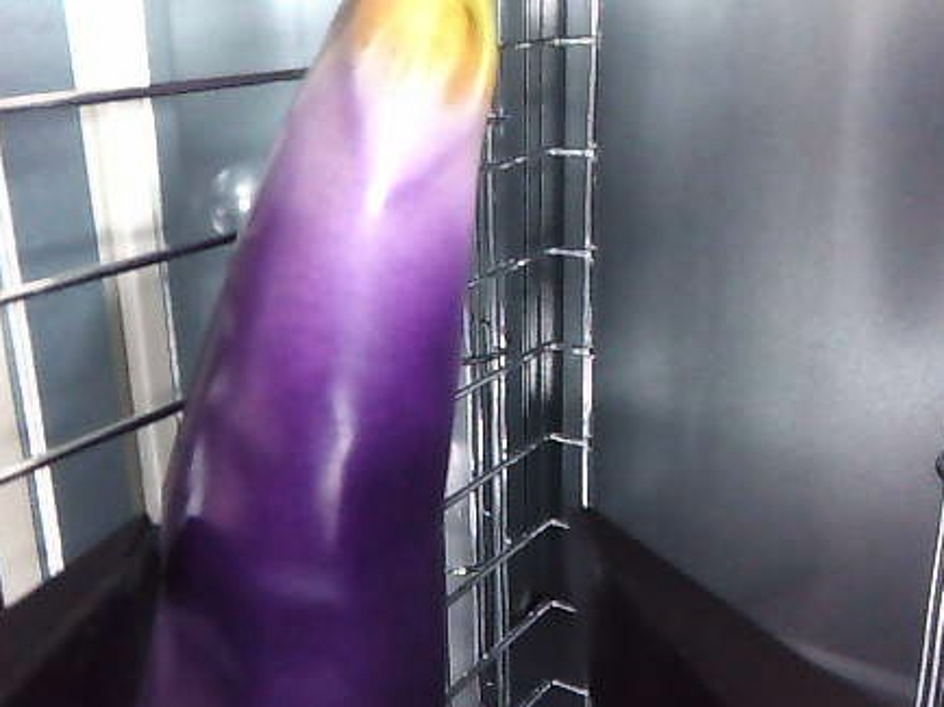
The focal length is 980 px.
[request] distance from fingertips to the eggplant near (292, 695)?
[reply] 2.1 centimeters.
